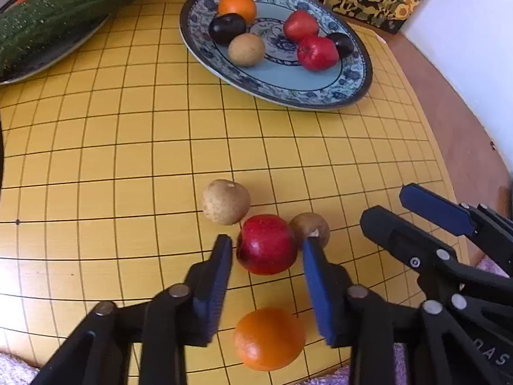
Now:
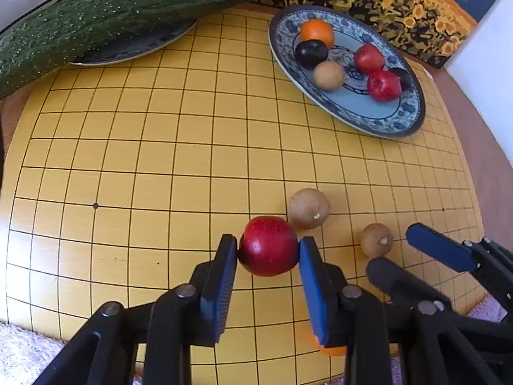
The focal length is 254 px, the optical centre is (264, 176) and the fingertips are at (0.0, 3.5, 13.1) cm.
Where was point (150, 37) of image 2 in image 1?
[62, 44]
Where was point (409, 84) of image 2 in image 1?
[351, 49]
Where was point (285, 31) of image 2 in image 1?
[203, 10]
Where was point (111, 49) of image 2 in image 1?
[28, 62]
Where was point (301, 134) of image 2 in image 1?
[215, 118]
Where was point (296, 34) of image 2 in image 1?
[216, 12]
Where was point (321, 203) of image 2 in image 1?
[237, 195]
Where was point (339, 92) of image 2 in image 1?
[263, 66]
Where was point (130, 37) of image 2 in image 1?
[43, 48]
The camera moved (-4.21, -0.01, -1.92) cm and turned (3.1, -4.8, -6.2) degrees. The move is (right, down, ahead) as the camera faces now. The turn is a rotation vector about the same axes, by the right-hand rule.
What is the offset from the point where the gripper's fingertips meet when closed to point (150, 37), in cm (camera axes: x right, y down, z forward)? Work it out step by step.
Match in image 1: (62, 44)
Lens distortion: too large to triangulate
Depth ≈ 17.2 cm
Right of the camera ≈ -9.5 cm
Down from the camera ≈ -11.5 cm
From the fingertips = (right, down, depth) − fingertips = (-9.5, -11.5, 17.2) − (0.0, 3.5, 13.1) = (-9.5, -15.0, 4.1) cm
Would the fingertips close on that exact spot? no
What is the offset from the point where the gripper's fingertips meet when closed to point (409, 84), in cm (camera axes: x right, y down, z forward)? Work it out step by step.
Match in image 1: (351, 49)
Lens distortion: too large to triangulate
Depth ≈ 21.9 cm
Right of the camera ≈ 15.0 cm
Down from the camera ≈ -9.6 cm
From the fingertips = (right, down, depth) − fingertips = (15.0, -9.6, 21.9) − (0.0, 3.5, 13.1) = (15.0, -13.1, 8.8) cm
Would the fingertips close on that exact spot? no
